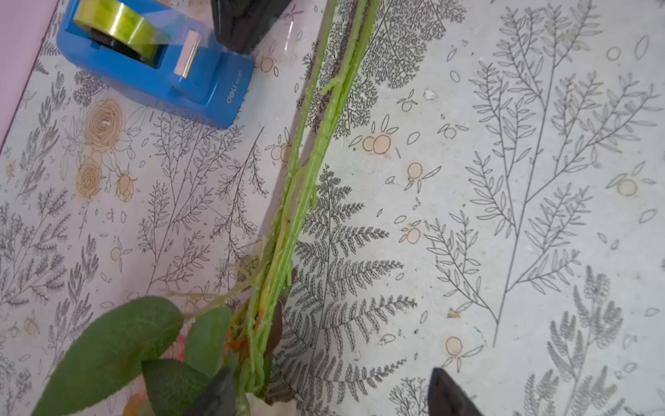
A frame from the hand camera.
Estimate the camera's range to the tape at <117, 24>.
Its depth is about 17.5 cm.

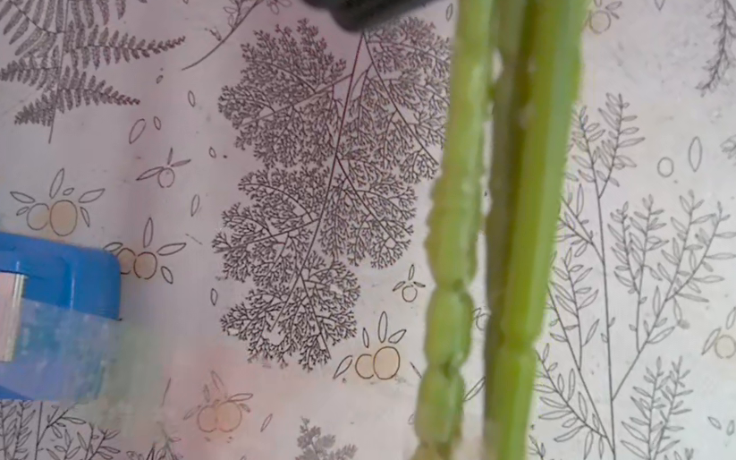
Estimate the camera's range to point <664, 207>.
Its depth is about 20.1 cm.

